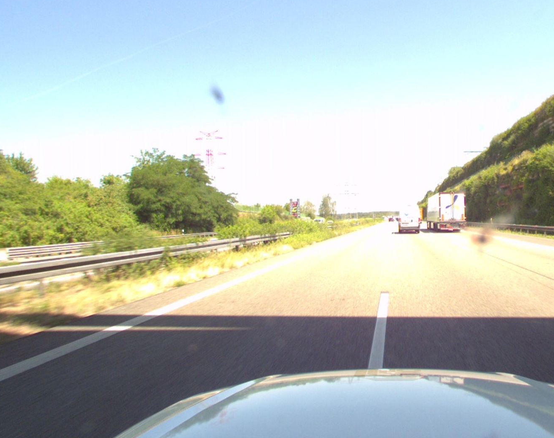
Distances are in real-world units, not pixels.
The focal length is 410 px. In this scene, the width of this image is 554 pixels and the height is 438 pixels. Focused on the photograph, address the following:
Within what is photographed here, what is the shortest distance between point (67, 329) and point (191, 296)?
91.1 inches

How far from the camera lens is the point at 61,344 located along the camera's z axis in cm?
593

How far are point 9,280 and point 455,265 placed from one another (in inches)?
403

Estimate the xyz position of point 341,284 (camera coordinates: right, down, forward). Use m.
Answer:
(1.53, 1.48, 9.33)

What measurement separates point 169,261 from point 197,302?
17.8ft

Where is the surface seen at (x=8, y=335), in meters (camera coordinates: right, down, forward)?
(-3.52, 1.58, 6.79)

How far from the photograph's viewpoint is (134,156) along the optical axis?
58150 mm

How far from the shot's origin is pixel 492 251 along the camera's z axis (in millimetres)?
15415

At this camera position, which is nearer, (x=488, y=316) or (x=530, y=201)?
(x=488, y=316)

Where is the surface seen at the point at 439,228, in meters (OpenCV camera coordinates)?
(15.43, 0.97, 36.30)

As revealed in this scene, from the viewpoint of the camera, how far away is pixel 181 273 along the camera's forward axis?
11789mm

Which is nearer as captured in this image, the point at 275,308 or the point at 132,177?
the point at 275,308

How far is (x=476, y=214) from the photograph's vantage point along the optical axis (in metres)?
62.4

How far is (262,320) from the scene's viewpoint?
636cm

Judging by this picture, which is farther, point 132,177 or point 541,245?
point 132,177

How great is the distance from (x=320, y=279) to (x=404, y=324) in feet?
15.6

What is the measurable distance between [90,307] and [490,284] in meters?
7.76

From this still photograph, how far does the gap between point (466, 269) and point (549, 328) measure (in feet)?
20.8

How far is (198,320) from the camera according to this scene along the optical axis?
6732mm

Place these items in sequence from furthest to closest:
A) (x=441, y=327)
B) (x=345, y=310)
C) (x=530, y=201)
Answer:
(x=530, y=201)
(x=345, y=310)
(x=441, y=327)

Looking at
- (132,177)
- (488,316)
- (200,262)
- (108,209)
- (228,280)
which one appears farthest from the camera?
(132,177)

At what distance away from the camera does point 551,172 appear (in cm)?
3246

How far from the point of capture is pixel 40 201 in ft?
137
